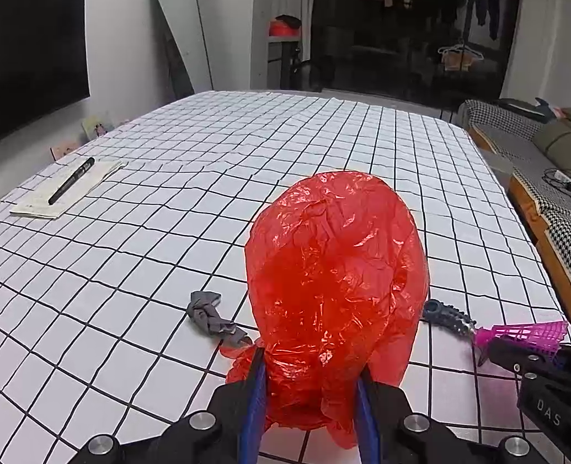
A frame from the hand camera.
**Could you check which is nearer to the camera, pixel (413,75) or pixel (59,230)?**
It's pixel (59,230).

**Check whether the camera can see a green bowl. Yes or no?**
No.

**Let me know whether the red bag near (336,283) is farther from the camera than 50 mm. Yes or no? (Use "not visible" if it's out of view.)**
Yes.

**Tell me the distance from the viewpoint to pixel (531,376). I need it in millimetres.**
Estimated at 130 mm.

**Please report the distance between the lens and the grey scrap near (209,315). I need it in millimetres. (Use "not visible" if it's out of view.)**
I'd estimate 245 mm.

